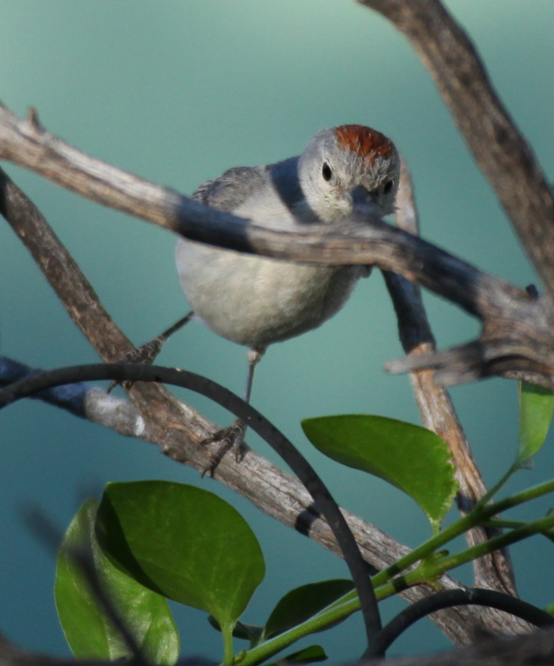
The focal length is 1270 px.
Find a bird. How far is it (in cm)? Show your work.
Pixel: (271, 281)
Edges: (210, 471), (356, 124)
Size in pixels = √((356 − 210)² + (471 − 124)²) = 376 px
Actual size ≈ 7.8 cm
Depth = focal length × actual size ÷ size in pixels = 1270 × 7.8 ÷ 376 = 26.3 cm
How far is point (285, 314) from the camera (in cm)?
26.5
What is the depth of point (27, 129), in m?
0.164
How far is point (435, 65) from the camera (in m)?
0.147
